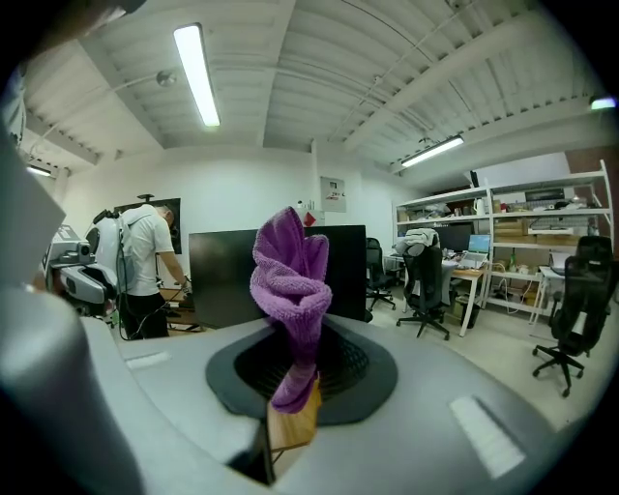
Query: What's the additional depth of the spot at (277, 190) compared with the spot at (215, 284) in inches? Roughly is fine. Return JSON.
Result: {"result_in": 65}
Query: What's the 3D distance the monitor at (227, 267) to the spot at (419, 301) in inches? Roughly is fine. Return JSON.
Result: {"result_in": 65}
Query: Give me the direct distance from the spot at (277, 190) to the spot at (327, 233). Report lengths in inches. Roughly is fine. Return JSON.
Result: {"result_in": 76}
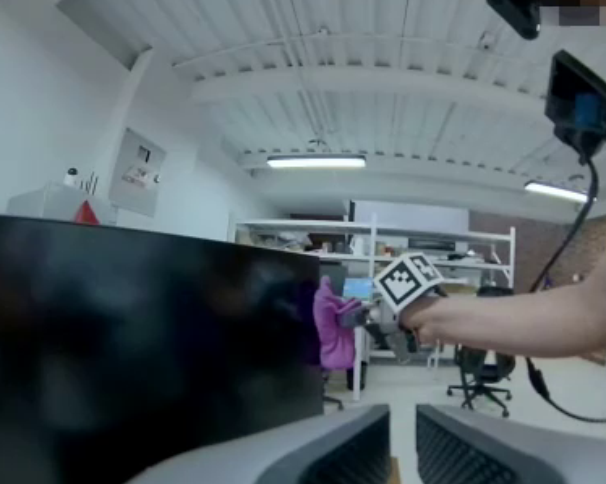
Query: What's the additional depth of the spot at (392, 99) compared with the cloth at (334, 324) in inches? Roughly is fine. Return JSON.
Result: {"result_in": 62}
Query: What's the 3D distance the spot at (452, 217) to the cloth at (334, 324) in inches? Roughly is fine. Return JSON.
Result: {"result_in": 175}
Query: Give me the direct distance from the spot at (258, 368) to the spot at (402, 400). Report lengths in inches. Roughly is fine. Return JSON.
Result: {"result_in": 78}
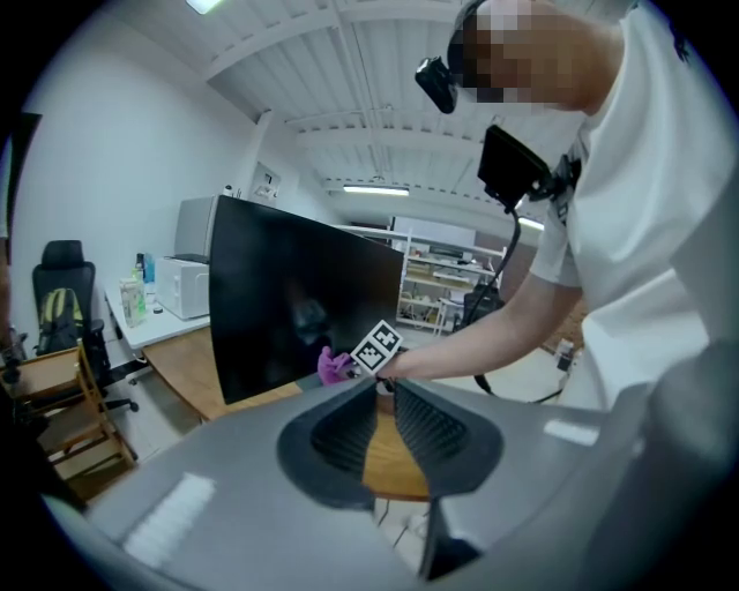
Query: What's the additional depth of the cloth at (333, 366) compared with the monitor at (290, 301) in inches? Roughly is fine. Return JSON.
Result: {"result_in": 4}
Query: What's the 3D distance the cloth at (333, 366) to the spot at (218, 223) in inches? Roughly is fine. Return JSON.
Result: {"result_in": 15}
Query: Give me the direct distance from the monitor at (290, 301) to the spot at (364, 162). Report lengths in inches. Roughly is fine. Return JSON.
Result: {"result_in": 115}
